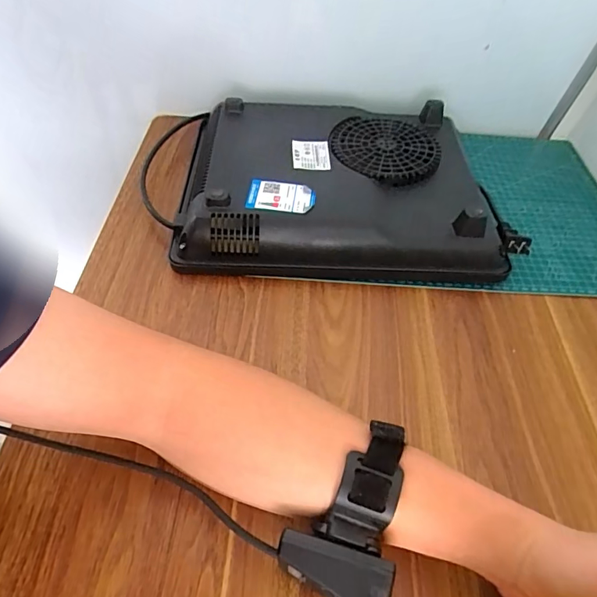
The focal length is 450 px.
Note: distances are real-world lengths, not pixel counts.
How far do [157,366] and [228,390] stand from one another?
48 mm

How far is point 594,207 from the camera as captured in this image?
567mm

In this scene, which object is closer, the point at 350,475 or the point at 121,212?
the point at 350,475

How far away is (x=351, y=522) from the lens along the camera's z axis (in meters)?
0.272

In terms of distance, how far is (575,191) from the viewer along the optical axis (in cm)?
57.8

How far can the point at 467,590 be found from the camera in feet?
0.946

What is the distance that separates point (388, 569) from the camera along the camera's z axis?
0.834 feet

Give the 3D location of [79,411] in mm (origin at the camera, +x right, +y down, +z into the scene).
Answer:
(-123, 64, 249)

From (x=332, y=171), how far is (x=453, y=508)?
1.144ft

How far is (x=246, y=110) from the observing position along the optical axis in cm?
56.7

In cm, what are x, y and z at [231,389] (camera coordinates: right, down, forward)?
(-4.3, 5.8, 28.5)

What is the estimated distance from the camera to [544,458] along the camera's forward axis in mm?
354

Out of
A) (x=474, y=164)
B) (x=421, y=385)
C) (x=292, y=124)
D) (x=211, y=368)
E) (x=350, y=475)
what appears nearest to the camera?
(x=350, y=475)

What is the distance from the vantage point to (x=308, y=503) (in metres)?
0.277

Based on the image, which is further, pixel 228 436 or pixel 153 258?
pixel 153 258

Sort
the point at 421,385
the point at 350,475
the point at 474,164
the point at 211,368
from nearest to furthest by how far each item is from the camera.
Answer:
the point at 350,475 < the point at 211,368 < the point at 421,385 < the point at 474,164

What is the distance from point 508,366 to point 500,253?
4.53 inches

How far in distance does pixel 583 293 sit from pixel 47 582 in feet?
1.739

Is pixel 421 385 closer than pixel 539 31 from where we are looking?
Yes

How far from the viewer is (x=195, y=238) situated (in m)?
0.448

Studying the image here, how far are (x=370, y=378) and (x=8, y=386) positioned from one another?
0.875ft

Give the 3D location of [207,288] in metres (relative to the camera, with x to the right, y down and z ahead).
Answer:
(-0.090, -0.010, 0.438)

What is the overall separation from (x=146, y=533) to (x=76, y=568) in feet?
0.149
